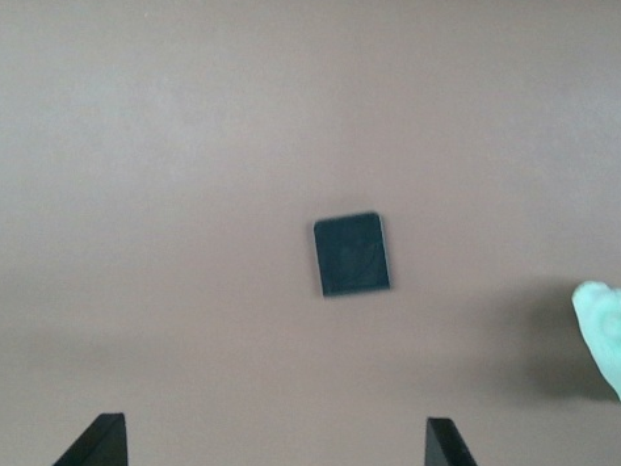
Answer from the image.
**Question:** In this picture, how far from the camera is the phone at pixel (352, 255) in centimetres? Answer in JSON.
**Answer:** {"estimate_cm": 54.2}

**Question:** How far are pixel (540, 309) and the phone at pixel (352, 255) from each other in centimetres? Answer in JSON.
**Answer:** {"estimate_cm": 20.4}

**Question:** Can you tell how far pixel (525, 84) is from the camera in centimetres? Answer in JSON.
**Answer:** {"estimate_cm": 51.6}

